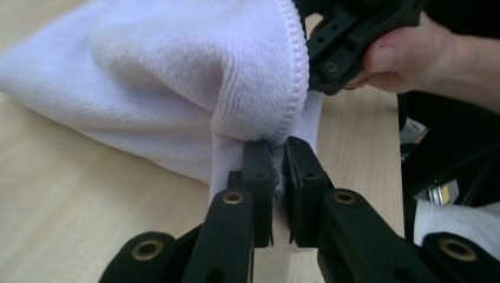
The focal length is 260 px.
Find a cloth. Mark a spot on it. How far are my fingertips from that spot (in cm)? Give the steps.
Where the fingertips would meet: pixel (271, 158), depth ≈ 11.4 cm
Cloth: pixel (177, 76), depth ≈ 9.9 cm
Ahead = object depth - fingertip depth = 9.9 - 11.4 = -1.5 cm
Right of the fingertips ≈ -3.8 cm
Down from the fingertips ≈ -3.3 cm
Straight-line distance = √(ahead² + right² + down²) = √((-1.5)² + (-3.8)² + (-3.3)²) = 5.3 cm
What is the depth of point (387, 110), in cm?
31.5
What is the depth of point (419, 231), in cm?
27.7
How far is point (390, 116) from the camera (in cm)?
30.9
